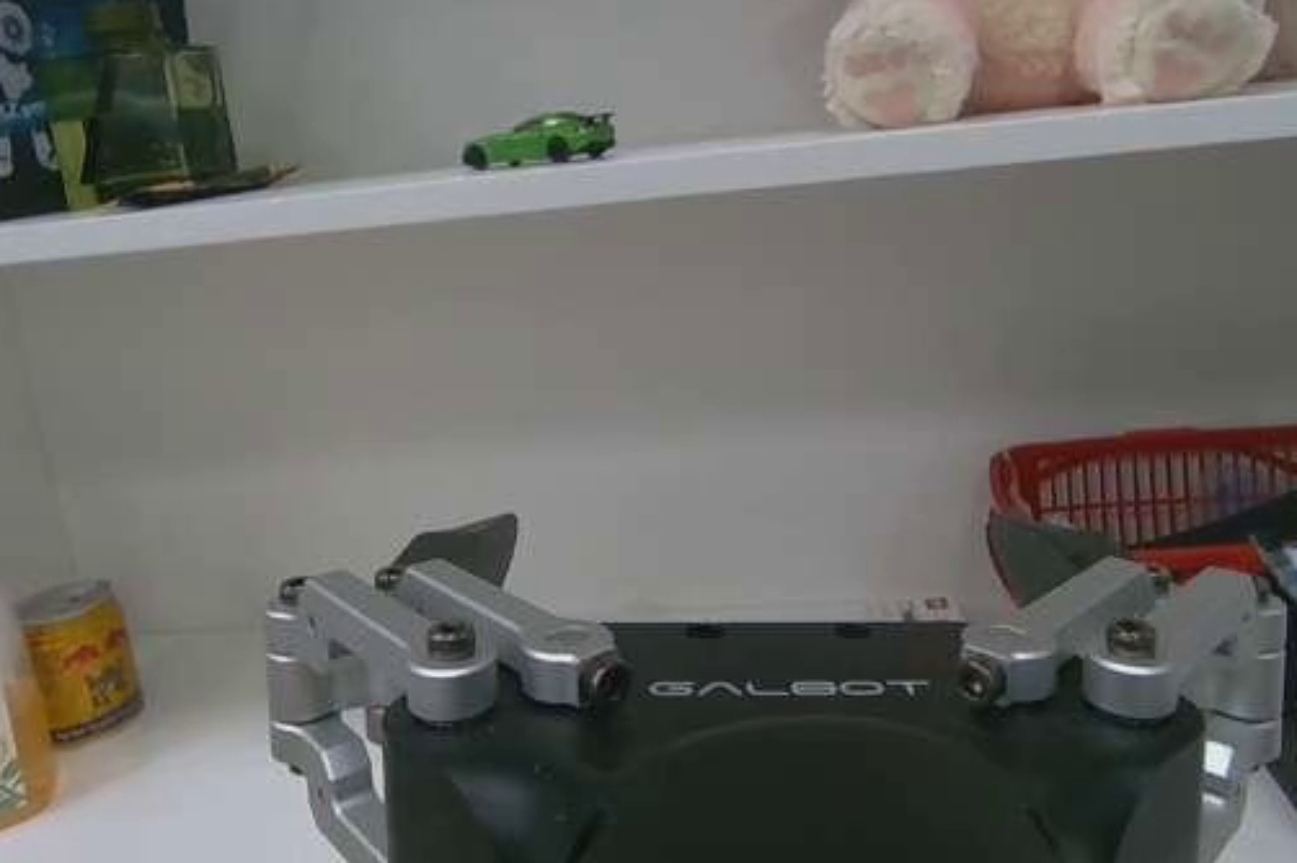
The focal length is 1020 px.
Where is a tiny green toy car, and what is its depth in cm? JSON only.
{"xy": [541, 138], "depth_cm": 50.5}
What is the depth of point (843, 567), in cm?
73.5
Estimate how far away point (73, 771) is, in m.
0.636
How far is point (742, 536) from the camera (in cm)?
73.9
